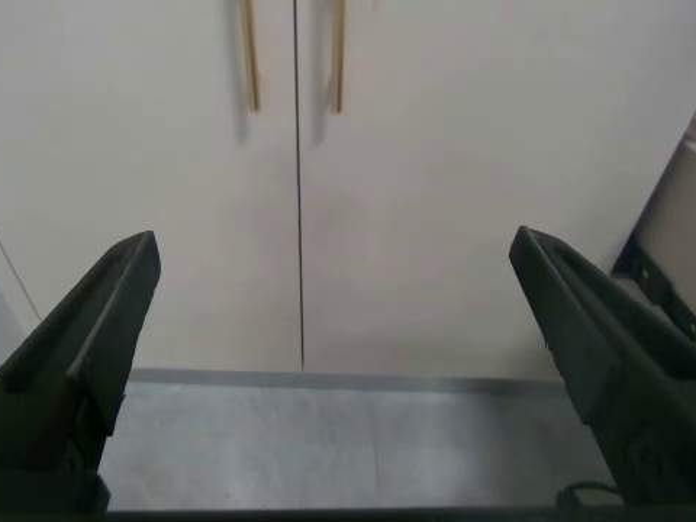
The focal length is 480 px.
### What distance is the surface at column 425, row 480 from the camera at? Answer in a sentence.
The distance from the camera to the surface at column 425, row 480 is 774 millimetres.

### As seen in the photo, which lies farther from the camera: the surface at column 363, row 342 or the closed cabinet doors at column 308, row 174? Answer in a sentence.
Looking at the surface at column 363, row 342 and the closed cabinet doors at column 308, row 174, the one further back is the surface at column 363, row 342.

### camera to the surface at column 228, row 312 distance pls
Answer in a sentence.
The scene depth at the surface at column 228, row 312 is 695 millimetres.

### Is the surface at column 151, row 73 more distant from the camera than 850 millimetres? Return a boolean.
False

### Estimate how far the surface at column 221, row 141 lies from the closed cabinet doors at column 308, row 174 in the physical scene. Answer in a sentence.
The actual distance between the closed cabinet doors at column 308, row 174 and the surface at column 221, row 141 is close to 105 millimetres.

